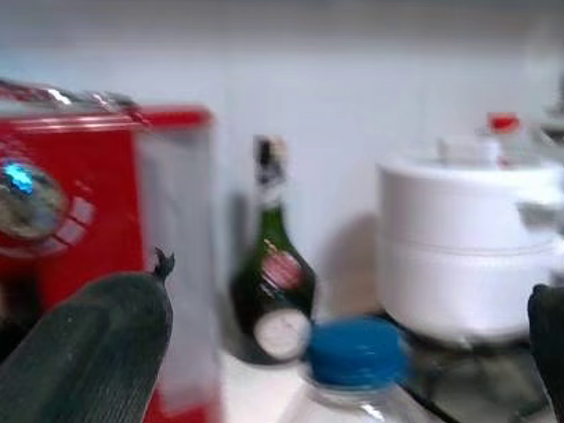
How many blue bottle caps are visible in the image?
One
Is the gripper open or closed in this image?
Open
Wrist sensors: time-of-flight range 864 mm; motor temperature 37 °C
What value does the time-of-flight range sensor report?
864 mm
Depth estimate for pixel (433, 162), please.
About 59.5 centimeters
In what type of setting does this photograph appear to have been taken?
A kitchen
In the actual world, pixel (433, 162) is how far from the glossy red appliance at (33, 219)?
About 40.2 centimeters
